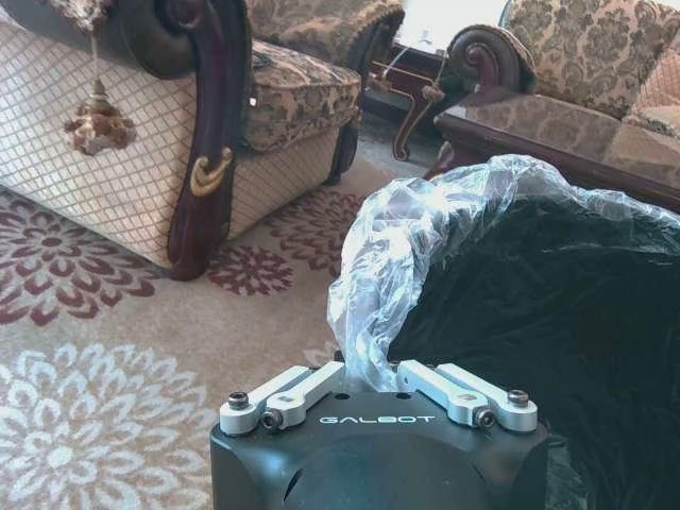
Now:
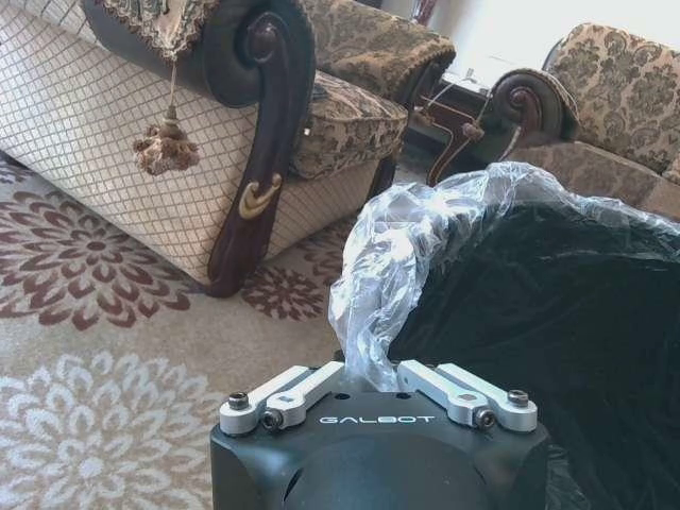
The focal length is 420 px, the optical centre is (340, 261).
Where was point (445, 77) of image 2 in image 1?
[399, 40]
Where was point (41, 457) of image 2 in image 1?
[7, 452]
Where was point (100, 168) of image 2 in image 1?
[43, 160]
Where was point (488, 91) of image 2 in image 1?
[444, 52]
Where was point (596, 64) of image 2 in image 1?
[550, 14]
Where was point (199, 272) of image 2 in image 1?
[159, 256]
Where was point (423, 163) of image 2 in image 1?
[389, 133]
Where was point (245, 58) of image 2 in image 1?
[171, 24]
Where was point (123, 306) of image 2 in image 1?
[84, 298]
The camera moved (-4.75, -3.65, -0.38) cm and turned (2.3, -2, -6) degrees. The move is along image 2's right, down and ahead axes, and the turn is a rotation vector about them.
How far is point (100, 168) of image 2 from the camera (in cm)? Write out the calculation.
In image 1: (43, 160)
Lens distortion: small
Without the rotation = (43, 160) rotated by (-2.3, 2, 6) degrees = (78, 151)
Shift in x = 78 - 100 = -22 px
Pixels from centre = 78 - 340 = -262 px
Depth = (focal length · move right - pixels from centre · move ahead) / shift = (420 · (-4.75) - (-262) · (-0.38)) / (-22) = (-1995 - 99.56) / (-22) = -2094.56 / (-22) = 95.2 cm
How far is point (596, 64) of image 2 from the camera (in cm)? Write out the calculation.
In image 1: (550, 14)
Lens distortion: small
Without the rotation = (550, 14) rotated by (-2.3, 2, 6) degrees = (588, 55)
Shift in y = 55 - 64 = -9 px, too small to triangulate
Estimated depth ≈ 203.2 cm
